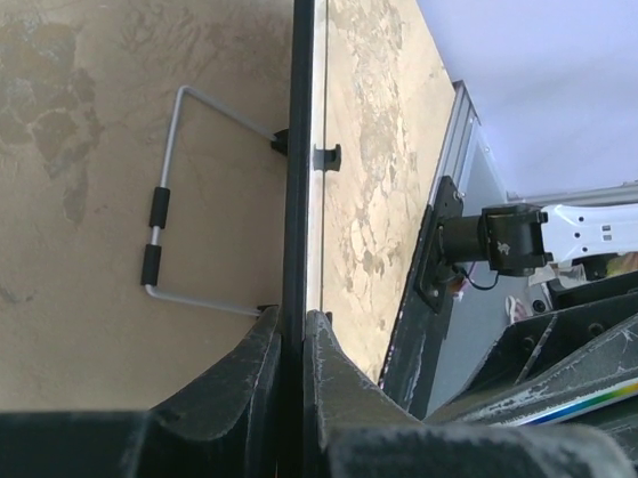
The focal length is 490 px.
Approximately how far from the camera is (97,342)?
286 millimetres

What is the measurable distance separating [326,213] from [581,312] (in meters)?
0.312

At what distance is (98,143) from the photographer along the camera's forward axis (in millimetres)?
295

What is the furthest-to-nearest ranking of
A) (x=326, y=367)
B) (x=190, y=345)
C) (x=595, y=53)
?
(x=595, y=53)
(x=190, y=345)
(x=326, y=367)

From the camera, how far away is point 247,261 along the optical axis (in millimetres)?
390

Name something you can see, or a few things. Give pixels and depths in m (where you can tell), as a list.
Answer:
- whiteboard [300,132]: 0.130 m
- wire stand [163,207]

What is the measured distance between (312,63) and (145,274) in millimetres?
221

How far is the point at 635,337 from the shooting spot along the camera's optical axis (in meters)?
0.159

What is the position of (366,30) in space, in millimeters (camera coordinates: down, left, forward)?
(-246, -56, 576)

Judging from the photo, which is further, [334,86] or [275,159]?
[334,86]

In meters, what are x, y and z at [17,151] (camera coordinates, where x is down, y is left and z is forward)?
(-0.047, 0.160, 0.258)

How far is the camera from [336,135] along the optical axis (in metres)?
0.507

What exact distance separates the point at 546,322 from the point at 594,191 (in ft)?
2.719

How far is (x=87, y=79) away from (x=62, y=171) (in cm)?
6.0

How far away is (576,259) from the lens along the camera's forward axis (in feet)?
1.818

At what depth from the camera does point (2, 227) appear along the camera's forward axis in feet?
0.819

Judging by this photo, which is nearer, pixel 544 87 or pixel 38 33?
pixel 38 33

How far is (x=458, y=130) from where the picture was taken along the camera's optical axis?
2.576 ft
